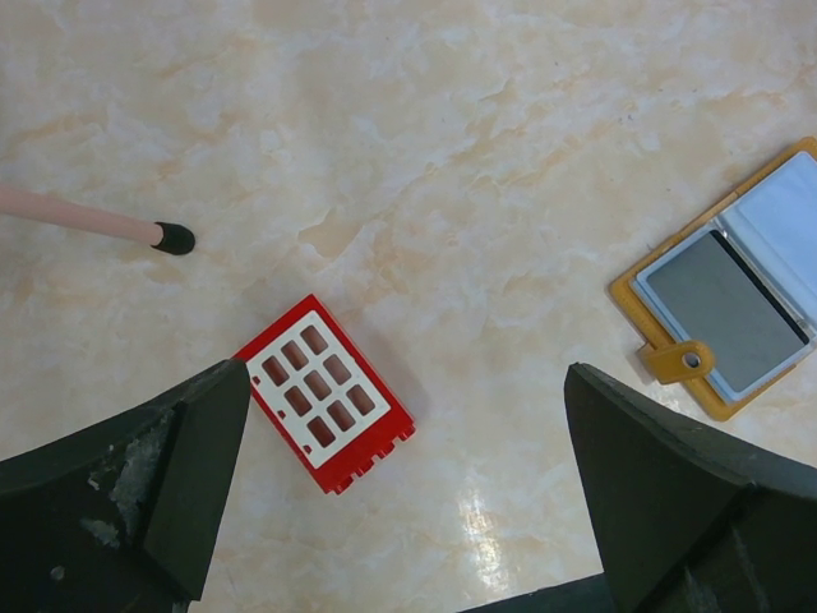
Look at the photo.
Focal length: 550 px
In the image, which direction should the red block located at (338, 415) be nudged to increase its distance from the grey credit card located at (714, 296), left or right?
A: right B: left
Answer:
B
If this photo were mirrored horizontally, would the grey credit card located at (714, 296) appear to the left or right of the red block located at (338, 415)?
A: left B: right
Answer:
A
